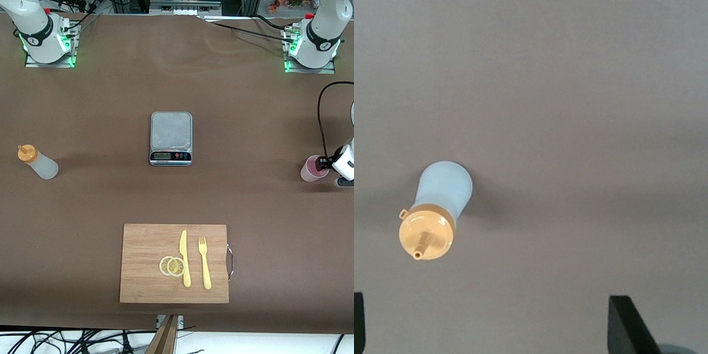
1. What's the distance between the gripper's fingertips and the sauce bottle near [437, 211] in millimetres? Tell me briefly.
Something like 252 millimetres.
